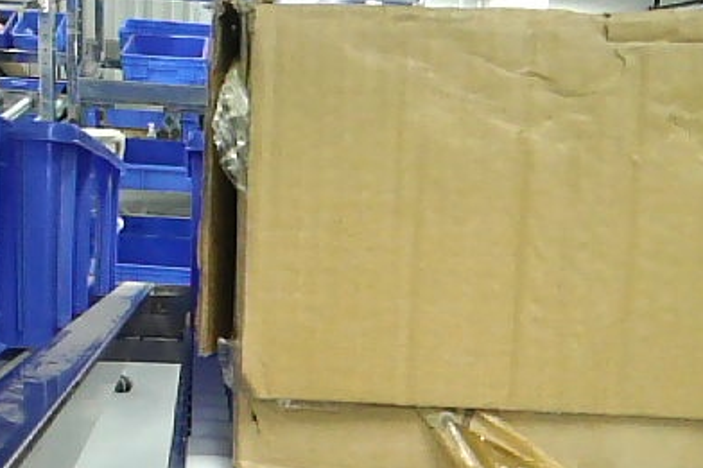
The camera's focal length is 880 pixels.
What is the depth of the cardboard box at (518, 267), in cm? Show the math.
Real size ≈ 15.8 cm
Endpoints: (517, 427), (520, 11)
Size in pixels = sqrt((520 - 517)^2 + (427 - 11)^2) = 416 px
Depth = focal length * real size / size in pixels = 880 * 15.8 / 416 = 33.4 cm
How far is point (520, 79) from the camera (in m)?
0.333
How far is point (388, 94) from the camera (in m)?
0.336
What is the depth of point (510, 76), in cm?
33.3
